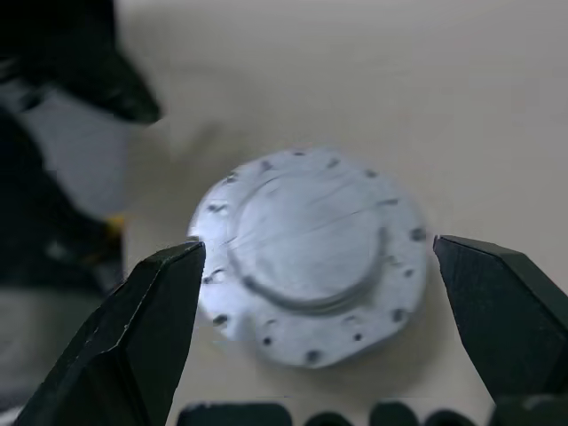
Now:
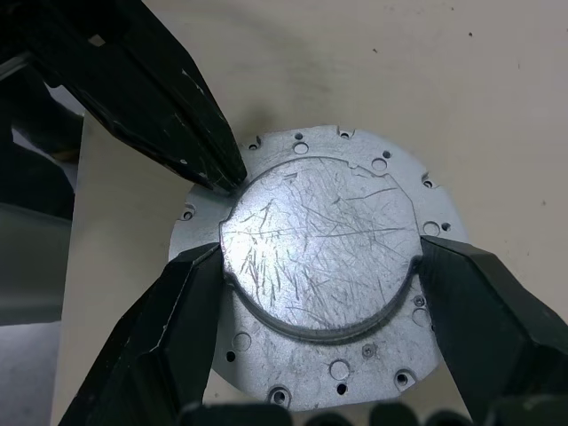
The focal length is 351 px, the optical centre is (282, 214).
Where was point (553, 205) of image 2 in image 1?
[503, 179]
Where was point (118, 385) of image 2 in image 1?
on the gripper
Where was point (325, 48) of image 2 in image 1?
[300, 105]
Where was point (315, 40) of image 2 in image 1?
[291, 101]
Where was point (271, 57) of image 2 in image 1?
[260, 119]
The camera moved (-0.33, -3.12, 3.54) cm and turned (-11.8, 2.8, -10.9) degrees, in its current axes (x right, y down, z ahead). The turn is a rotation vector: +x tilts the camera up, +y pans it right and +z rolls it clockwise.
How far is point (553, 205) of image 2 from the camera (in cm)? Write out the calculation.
In image 1: (503, 179)
Lens distortion: small
Corrected for the turn = (503, 179) rotated by (11.8, -2.8, 10.9) degrees = (495, 148)
Shift in x = 495 - 553 = -58 px
Pixels from centre = 495 - 282 = 213 px
Depth = (focal length * move right - pixels from centre * move ahead) / shift = (351 * (-0.33) - 213 * 3.54) / (-58) = (-115.83 - 754.02) / (-58) = -869.85 / (-58) = 15.0 cm
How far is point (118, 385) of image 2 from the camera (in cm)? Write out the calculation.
In image 1: it moves with the camera, so can't triangulate
Depth by eye ~ 5.5 cm
